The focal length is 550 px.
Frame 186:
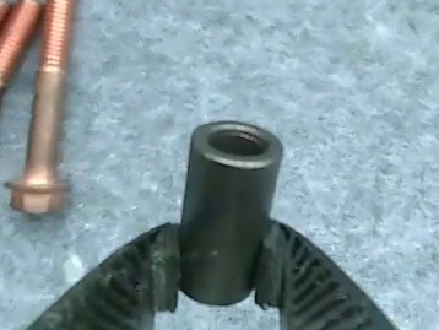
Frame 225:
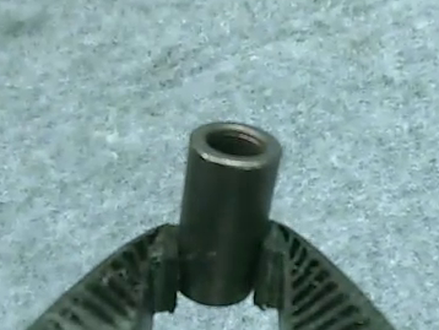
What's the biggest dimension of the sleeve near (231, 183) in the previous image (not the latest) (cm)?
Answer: about 4.0 cm
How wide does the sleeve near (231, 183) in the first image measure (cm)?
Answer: about 1.8 cm
